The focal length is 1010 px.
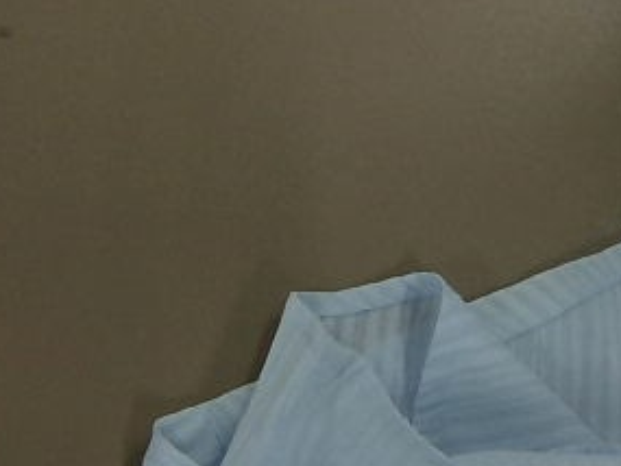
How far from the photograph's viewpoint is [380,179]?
28.9cm

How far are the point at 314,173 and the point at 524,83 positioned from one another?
71 millimetres

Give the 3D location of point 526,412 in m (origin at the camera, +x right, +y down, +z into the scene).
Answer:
(0.058, 0.048, 0.276)

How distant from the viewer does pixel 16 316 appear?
26.8cm

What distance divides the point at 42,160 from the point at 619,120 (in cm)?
16.9

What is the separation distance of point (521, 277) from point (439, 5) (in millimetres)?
88

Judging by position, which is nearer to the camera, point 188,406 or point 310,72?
point 188,406

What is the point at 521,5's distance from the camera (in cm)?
31.0

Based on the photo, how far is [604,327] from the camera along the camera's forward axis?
0.284m

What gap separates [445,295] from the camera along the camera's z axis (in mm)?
281

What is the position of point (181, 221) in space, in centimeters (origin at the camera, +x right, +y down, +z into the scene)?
(-3.5, -0.4, 27.9)

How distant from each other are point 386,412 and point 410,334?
0.022 meters

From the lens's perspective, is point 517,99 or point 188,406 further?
point 517,99

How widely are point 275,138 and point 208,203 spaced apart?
27 mm

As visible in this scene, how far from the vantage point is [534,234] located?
11.43 inches

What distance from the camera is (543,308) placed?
11.18 inches

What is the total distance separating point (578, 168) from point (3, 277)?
163 millimetres

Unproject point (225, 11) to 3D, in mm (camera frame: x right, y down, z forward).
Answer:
(-25, -65, 297)

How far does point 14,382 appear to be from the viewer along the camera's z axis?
0.263 m

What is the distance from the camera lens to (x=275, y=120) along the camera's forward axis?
0.290 metres
